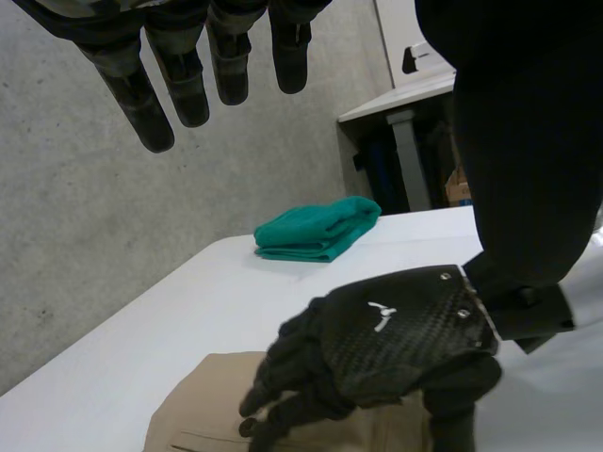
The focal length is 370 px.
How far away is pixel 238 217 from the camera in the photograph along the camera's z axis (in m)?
1.086

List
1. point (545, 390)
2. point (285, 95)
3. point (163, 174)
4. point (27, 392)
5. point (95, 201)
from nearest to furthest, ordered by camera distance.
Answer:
1. point (545, 390)
2. point (27, 392)
3. point (95, 201)
4. point (163, 174)
5. point (285, 95)

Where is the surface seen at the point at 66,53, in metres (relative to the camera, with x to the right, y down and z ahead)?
(-0.454, -0.339, 0.705)

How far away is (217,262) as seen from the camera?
818 mm

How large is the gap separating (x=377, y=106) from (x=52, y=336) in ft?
4.873

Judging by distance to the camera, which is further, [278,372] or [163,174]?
[163,174]

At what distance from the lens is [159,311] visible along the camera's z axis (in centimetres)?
67.2

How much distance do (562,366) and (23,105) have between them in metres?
0.839

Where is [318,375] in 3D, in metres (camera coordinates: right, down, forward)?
(0.010, 0.085, 0.216)

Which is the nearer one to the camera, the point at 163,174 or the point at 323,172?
the point at 163,174

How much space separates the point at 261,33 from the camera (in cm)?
128.0

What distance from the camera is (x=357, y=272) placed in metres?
0.568

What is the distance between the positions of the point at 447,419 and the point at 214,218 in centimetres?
86.8

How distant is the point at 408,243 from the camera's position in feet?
1.976

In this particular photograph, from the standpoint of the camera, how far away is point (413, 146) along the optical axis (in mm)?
1665

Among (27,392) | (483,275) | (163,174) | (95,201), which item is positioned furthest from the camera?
(163,174)

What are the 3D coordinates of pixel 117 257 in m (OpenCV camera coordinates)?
(-0.379, 0.058, 0.754)

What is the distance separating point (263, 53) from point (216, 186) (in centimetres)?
56.4

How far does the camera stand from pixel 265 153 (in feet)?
4.029

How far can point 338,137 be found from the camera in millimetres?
1749

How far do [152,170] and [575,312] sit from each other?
834mm

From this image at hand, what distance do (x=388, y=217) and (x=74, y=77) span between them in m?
0.671

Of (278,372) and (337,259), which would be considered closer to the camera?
(278,372)
